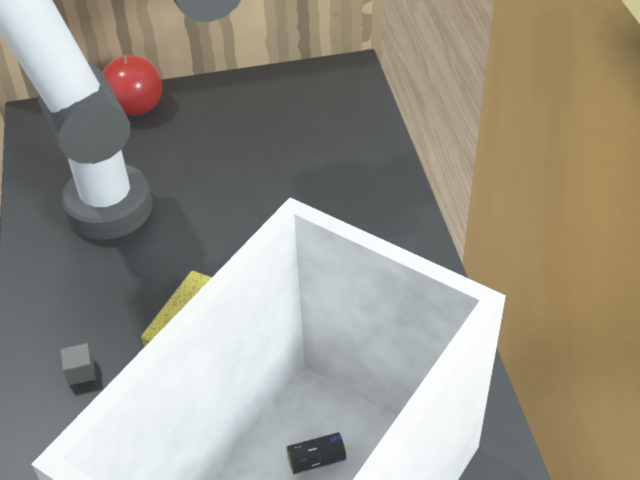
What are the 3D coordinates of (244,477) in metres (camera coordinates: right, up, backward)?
(-0.069, -0.216, -0.861)

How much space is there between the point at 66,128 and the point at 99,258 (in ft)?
0.55

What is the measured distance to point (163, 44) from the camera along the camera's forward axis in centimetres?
123.6

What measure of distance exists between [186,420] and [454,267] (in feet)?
1.26

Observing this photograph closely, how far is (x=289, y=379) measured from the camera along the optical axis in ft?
3.02

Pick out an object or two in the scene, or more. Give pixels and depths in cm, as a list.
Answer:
- block (78,364): 92.3 cm

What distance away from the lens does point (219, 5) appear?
3.106 feet

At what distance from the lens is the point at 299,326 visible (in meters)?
0.89

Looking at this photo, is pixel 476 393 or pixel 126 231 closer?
pixel 476 393

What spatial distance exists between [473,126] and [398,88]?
0.830ft

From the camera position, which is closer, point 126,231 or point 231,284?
point 231,284

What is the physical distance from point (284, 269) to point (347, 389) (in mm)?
173

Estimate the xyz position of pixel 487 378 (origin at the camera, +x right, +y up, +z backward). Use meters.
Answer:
(0.139, -0.115, -0.786)

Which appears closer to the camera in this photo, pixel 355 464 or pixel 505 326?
pixel 355 464

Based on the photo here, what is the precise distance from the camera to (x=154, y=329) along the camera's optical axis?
3.109ft

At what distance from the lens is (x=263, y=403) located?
890 mm

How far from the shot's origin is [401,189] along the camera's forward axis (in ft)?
3.66

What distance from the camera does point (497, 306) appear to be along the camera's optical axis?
711mm
